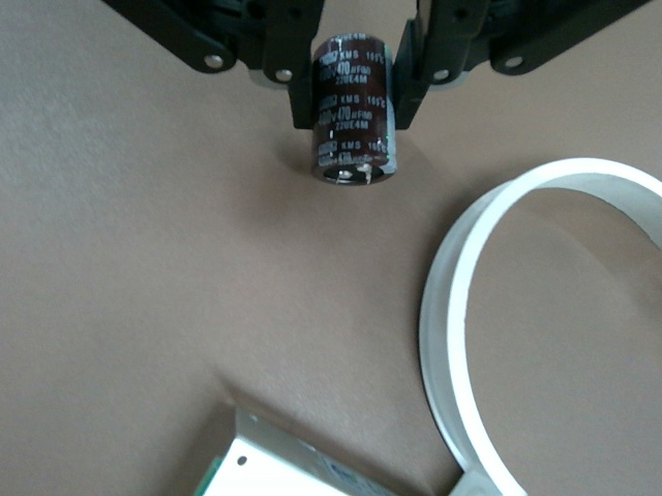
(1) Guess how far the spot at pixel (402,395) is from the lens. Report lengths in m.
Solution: 0.167
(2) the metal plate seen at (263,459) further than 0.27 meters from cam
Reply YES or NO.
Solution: NO
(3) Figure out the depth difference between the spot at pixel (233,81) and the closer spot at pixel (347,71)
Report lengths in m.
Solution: 0.034
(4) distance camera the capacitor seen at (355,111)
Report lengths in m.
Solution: 0.135
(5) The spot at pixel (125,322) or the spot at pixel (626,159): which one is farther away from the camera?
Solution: spot at pixel (626,159)
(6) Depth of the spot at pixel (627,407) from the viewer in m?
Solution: 0.190
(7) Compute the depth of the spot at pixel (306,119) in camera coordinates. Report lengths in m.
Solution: 0.150
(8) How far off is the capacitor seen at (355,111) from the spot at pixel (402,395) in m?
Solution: 0.115
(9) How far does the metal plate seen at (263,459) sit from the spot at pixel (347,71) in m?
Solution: 0.126
